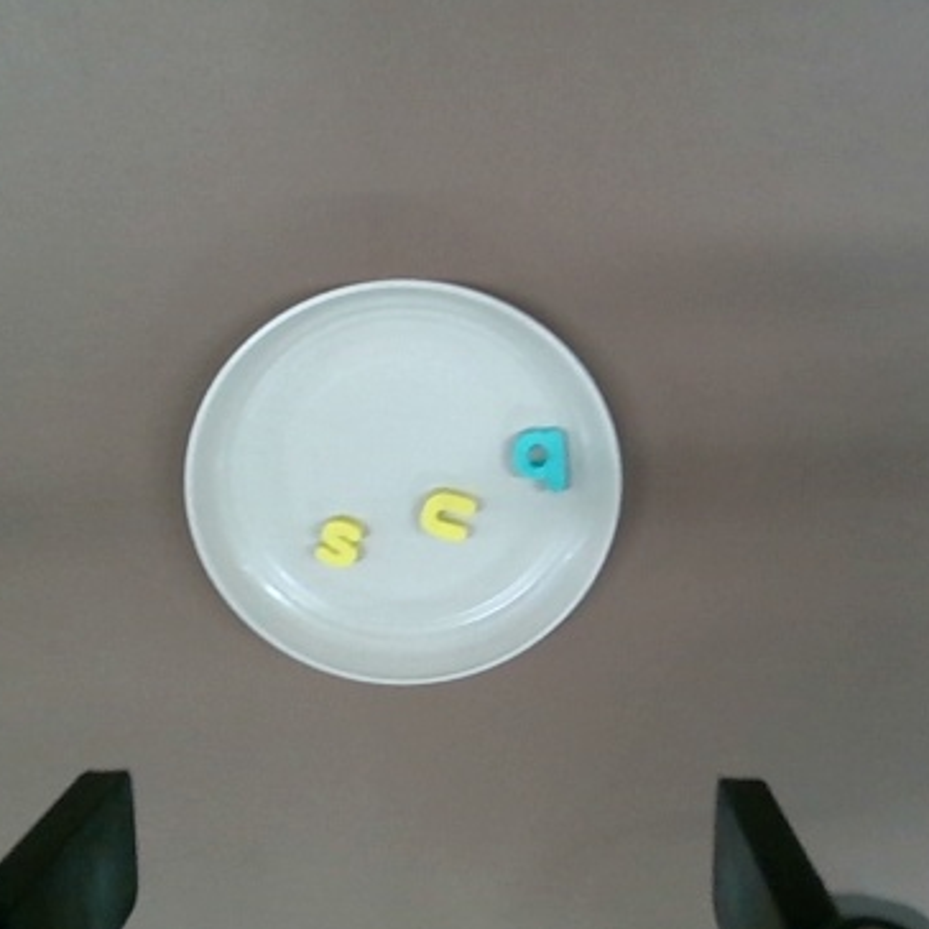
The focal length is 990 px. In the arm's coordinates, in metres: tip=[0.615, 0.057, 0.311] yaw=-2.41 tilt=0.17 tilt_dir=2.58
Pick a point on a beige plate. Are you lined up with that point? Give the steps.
Beige plate: pixel (348, 379)
Spot straight below the gripper: (435, 383)
Error right in the image ≈ -0.041 m
Error up in the image ≈ 0.003 m
Image right, in the arm's axes = (cos(yaw), sin(yaw)) = (cos(-2.41), sin(-2.41)) = (-0.744, -0.668)
Image up, in the arm's axes = (-sin(yaw), cos(yaw)) = (0.668, -0.744)
Move = error right × image right + error up × image up = -0.041 × (-0.744, -0.668) + 0.003 × (0.668, -0.744) = (0.033, 0.025) m
Target = tip + move = (0.615, 0.057) + (0.033, 0.025) = (0.648, 0.082) m
Length of the move = √(0.033² + 0.025²) = 0.041 m
Lined up (within 0.02 m)? 0.041 ≥ 0.02, so no
